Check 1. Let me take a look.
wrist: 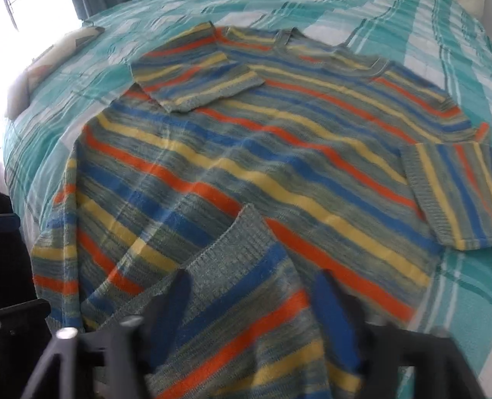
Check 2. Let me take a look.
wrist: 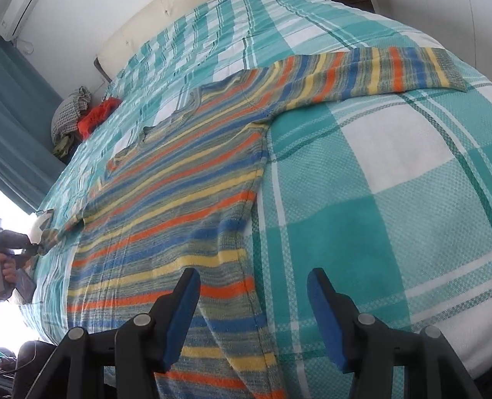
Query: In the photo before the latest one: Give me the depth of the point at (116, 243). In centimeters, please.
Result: 15 cm.
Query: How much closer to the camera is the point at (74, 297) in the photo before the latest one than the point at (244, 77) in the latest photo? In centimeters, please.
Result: 23 cm.
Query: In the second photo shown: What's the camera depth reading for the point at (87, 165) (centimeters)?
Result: 71 cm.
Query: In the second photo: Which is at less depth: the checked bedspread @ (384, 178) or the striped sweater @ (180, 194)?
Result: The checked bedspread.
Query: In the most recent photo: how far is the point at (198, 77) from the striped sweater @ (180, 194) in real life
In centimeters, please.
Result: 38 cm.
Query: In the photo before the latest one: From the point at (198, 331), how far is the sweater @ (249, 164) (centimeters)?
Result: 11 cm.
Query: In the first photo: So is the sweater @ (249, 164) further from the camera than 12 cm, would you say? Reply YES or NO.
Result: YES.
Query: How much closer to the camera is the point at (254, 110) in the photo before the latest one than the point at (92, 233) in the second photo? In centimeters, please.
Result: 14 cm.
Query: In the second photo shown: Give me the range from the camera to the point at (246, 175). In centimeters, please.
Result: 22 cm.
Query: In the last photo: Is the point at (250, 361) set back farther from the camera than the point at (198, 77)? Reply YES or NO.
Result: NO.
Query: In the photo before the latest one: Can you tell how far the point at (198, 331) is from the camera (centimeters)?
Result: 11 cm.
